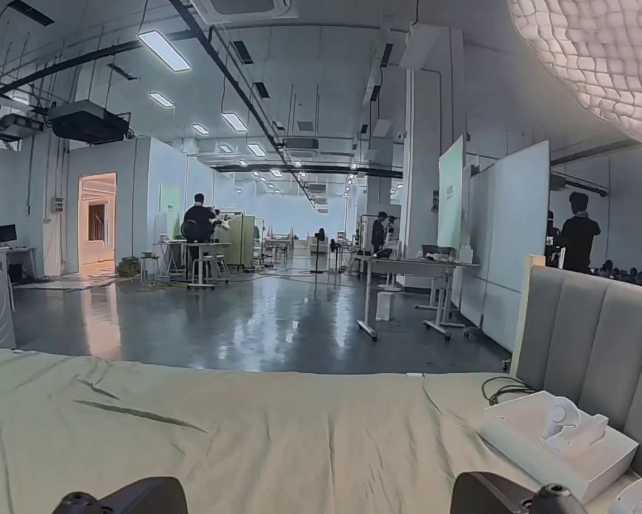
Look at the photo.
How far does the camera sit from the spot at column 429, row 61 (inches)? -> 225.5
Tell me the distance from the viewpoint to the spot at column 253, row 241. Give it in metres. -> 6.824
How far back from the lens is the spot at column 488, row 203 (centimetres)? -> 349.2
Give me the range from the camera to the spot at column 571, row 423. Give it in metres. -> 0.479
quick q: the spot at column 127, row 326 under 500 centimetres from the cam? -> Yes.
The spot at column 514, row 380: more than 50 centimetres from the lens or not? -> Yes.
